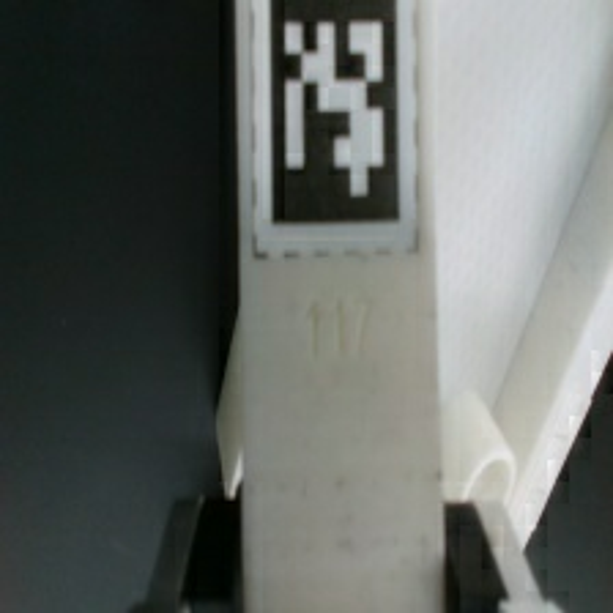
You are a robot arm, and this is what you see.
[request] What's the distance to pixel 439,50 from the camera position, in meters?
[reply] 0.160 meters
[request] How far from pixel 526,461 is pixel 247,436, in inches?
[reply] 7.3 inches
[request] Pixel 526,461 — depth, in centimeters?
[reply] 21.6 centimeters
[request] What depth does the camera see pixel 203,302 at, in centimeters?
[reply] 16.3 centimeters
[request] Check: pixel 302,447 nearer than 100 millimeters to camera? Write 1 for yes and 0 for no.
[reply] 1
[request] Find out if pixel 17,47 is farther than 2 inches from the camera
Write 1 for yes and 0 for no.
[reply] 1
